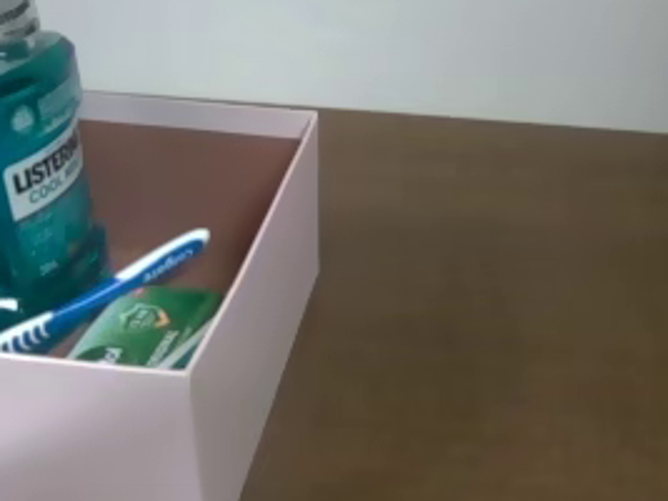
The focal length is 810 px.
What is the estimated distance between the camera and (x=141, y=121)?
0.41m

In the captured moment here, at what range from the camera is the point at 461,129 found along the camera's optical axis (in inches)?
23.60

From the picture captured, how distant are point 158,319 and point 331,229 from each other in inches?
5.65

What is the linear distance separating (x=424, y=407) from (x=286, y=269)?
8.4 centimetres

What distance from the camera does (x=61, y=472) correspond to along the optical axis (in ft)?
0.87

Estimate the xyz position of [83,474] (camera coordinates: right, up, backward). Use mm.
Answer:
(-79, -71, -264)

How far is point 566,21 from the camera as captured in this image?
59.3cm

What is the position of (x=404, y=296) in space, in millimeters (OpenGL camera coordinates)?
(37, -23, -421)

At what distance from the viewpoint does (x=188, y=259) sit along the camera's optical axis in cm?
43.4

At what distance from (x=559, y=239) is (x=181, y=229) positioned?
0.21 metres

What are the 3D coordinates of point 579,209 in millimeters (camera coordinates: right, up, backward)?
(153, 26, -500)

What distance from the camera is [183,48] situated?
0.64m

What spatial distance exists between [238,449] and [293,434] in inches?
1.60

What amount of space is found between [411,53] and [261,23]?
119 millimetres

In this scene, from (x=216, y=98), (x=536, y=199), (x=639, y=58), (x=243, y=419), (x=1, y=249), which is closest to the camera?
(x=243, y=419)

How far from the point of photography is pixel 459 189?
20.44 inches

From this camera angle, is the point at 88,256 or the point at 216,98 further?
the point at 216,98

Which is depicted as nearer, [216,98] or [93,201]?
[93,201]

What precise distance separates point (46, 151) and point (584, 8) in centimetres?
41.5

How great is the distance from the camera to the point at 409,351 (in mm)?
384

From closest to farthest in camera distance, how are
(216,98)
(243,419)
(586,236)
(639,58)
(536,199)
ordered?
(243,419)
(586,236)
(536,199)
(639,58)
(216,98)

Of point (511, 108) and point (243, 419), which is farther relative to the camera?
point (511, 108)

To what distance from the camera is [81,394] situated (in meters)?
0.24
